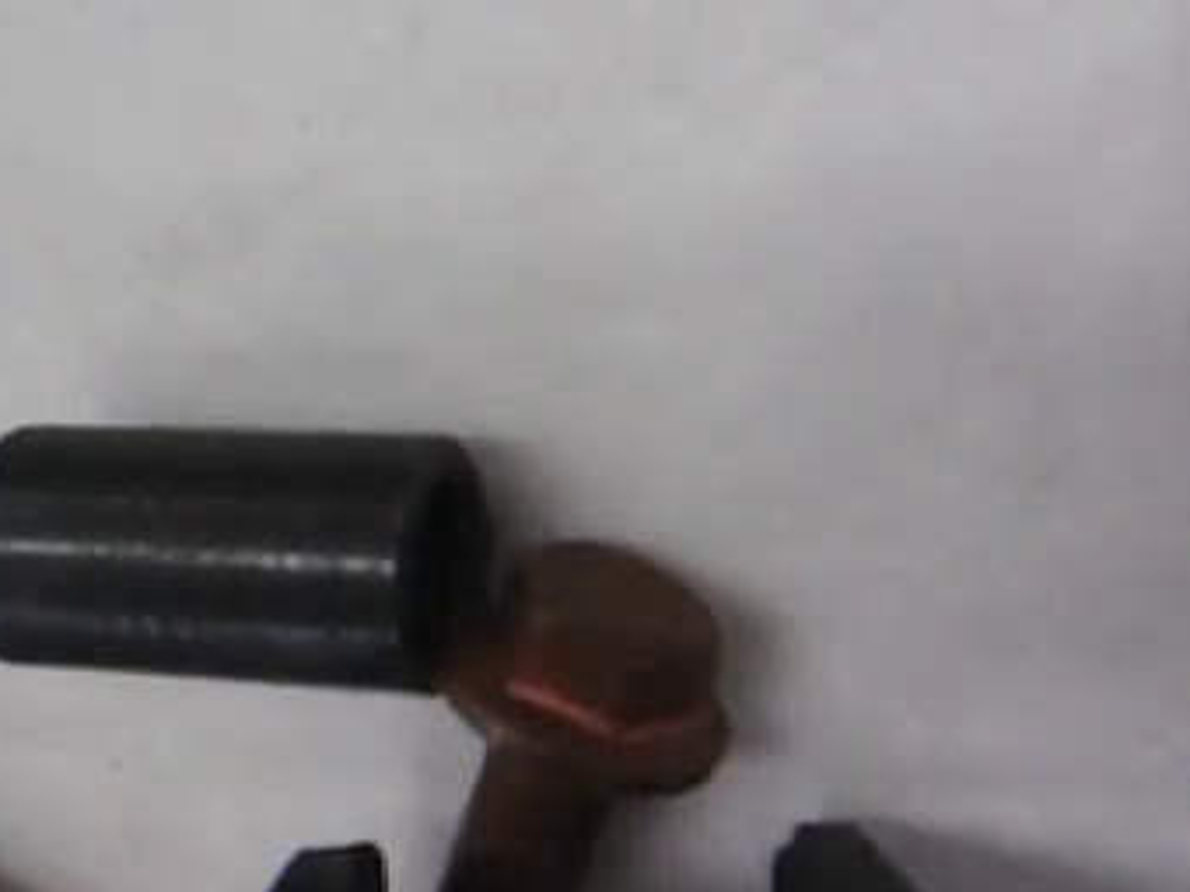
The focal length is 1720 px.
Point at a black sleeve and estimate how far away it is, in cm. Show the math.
Pixel: (218, 561)
Edge pixels: (220, 675), (234, 431)
Size in pixels = √((234 - 220)² + (675 - 431)²) = 244 px
Physical size ≈ 1.7 cm
Distance = focal length · physical size / size in pixels = 1720 · 1.7 / 244 = 12.0 cm
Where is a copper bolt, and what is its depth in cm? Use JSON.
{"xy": [579, 680], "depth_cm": 11.0}
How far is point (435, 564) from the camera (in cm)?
11.7
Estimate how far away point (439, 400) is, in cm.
12.8
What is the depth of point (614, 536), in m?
0.12
